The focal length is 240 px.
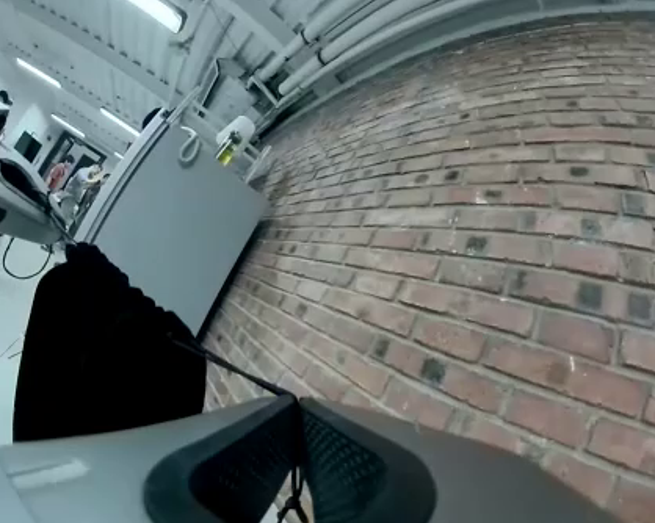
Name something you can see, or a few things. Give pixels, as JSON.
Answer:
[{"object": "bag", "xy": [97, 349]}, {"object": "cord", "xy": [231, 365]}]

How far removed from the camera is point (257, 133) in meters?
2.105

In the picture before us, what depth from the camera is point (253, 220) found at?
36.01 inches

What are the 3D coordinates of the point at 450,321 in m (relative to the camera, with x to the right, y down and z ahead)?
(0.204, 0.095, 0.363)

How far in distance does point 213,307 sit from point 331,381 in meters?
0.756

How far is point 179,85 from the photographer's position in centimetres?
218.6

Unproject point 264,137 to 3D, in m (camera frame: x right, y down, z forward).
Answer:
(-0.607, -1.258, 2.188)

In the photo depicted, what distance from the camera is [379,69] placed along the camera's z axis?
1.172 meters

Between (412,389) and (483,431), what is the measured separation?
0.124 m

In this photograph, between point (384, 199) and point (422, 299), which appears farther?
point (384, 199)

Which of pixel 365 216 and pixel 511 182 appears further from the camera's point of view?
pixel 365 216

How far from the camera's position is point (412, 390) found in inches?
13.43

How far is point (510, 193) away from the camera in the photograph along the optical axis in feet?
1.299

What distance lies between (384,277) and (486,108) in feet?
1.784

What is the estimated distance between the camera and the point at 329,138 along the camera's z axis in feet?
3.483

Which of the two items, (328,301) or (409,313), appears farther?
(328,301)

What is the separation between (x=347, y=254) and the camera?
0.605m

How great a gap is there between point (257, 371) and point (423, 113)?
93.9cm
